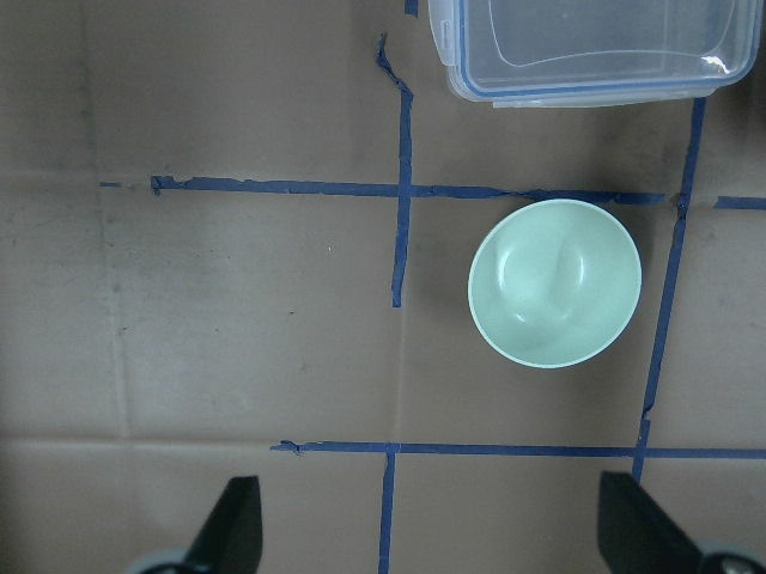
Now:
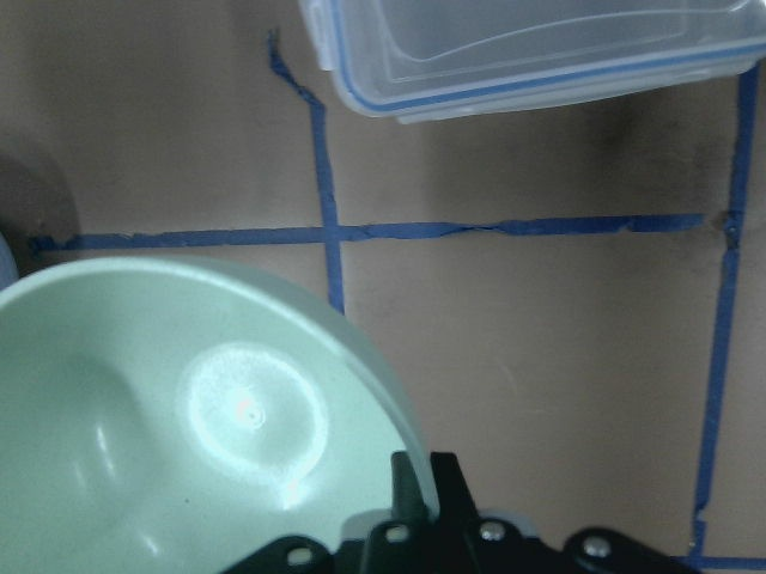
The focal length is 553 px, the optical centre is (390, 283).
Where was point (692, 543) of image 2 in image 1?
[640, 437]
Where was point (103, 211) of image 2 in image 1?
[222, 159]
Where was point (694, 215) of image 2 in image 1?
[659, 195]
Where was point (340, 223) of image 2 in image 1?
[413, 182]
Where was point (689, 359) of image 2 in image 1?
[649, 297]
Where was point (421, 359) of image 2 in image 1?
[462, 291]
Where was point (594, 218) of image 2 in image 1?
[594, 191]
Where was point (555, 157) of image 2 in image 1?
[572, 146]
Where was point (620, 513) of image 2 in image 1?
[594, 414]
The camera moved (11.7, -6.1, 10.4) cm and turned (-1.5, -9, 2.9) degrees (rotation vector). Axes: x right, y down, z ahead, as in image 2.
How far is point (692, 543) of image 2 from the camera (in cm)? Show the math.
Match in image 1: (640, 437)
Lens distortion: small
Without the rotation = (640, 437) rotated by (1.5, 9, -2.9) degrees = (759, 419)
Disparity in y = 419 - 543 = -124 px
Pixels from centre = 419 - 283 = 136 px
Depth = (focal length * move down - pixels from centre * move ahead) / disparity = (553 * (-6.1) - 136 * 10.4) / (-124) = (-3373.3 - 1414.4) / (-124) = -4787.7 / (-124) = 38.6 cm
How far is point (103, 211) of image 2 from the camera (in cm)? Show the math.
Match in image 1: (222, 159)
Lens distortion: small
Without the rotation = (222, 159) rotated by (1.5, 9, -2.9) degrees = (306, 155)
Disparity in x = 306 - 103 = 203 px
Pixels from centre = 306 - 390 = -84 px
Depth = (focal length * move right - pixels from centre * move ahead) / disparity = (553 * 11.7 - (-84) * 10.4) / 203 = (6470.1 - (-873.6)) / 203 = 7343.7 / 203 = 36.2 cm
